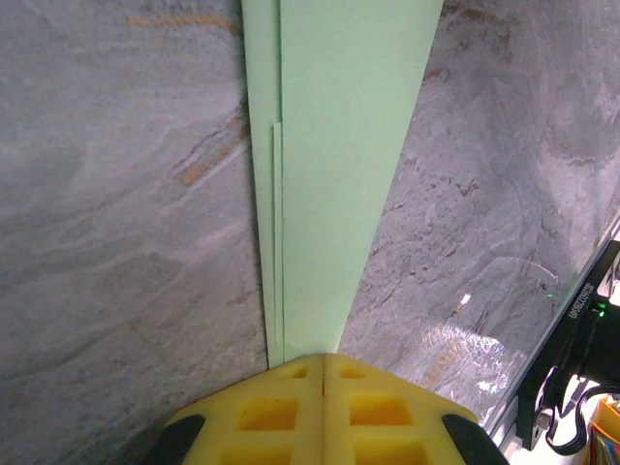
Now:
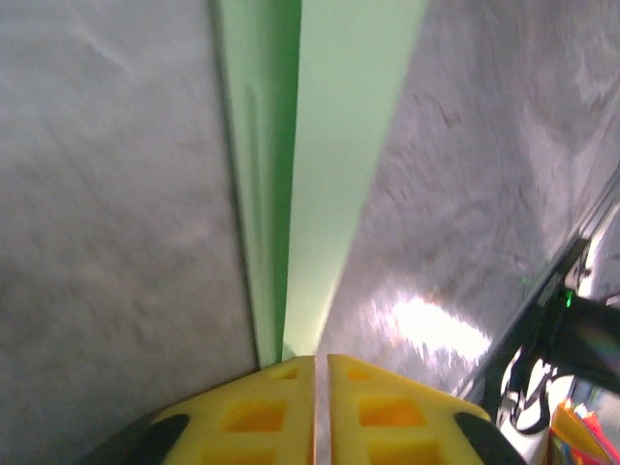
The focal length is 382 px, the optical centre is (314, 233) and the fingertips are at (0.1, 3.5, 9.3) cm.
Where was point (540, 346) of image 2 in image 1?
[573, 359]
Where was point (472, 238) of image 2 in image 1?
[497, 262]
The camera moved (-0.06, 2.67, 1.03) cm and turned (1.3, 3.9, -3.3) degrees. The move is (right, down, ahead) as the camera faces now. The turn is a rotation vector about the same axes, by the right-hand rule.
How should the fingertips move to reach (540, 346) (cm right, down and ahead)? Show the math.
In image 1: (573, 359)
Lens distortion: small
Corrected for the turn = (573, 359) rotated by (-1.3, -3.9, 3.3) degrees = (531, 377)
Disparity in y = 377 − 346 = 31 px
Pixels from centre = 377 − 233 = 144 px
Depth = (focal length × move down − pixels from centre × move ahead) ÷ disparity = (382 × 2.67 − 144 × 1.03) ÷ 31 = (1019.94 − 148.32) ÷ 31 = 871.62 ÷ 31 = 28.1 cm
Right of the camera ≈ 16.8 cm
Down from the camera ≈ 8.5 cm
Offset = (right, down, depth) − fingertips = (16.8, 8.5, 28.1) − (0.1, 3.5, 9.3) = (16.7, 5.0, 18.8) cm
Would the fingertips close on that exact spot? no
